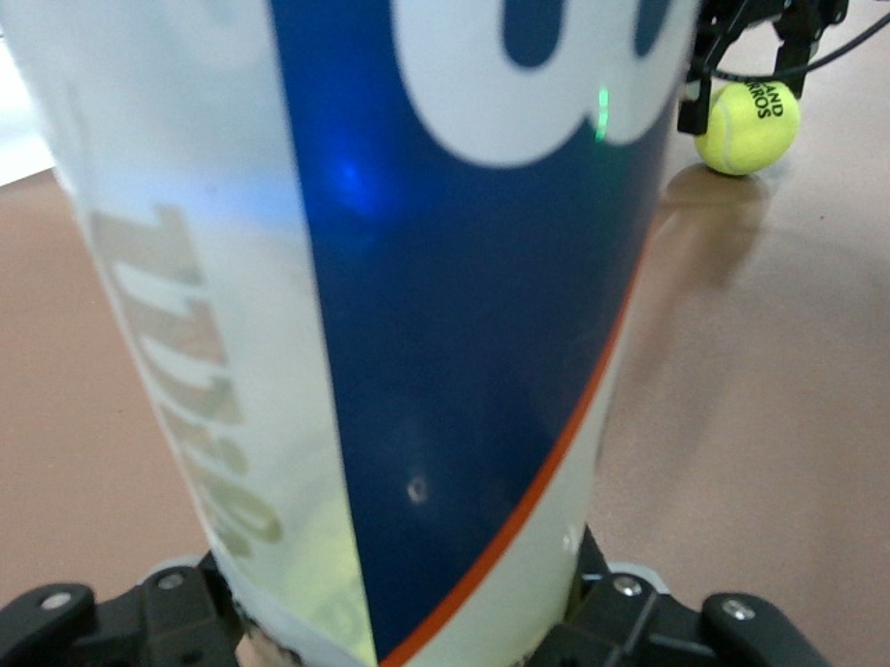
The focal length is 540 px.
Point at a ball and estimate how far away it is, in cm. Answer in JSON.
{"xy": [750, 125], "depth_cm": 36.3}
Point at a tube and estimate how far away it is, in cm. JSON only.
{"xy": [417, 277], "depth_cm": 5.8}
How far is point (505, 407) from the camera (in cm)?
6.9
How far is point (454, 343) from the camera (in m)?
0.06
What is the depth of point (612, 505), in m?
0.21
